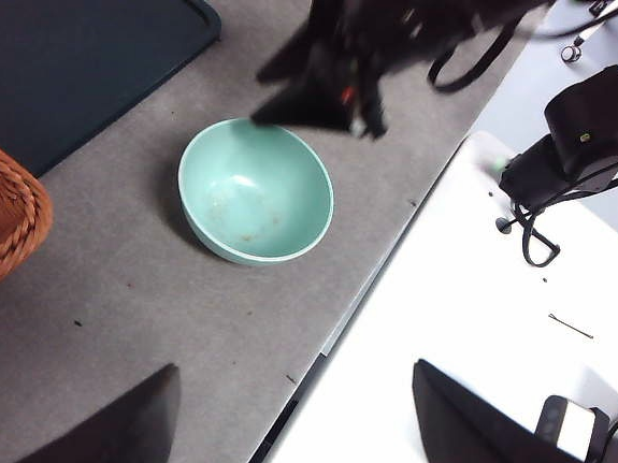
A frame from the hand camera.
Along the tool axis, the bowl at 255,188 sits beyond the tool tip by three hundred twelve millimetres.
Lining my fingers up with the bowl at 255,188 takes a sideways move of thirty-eight millimetres left.
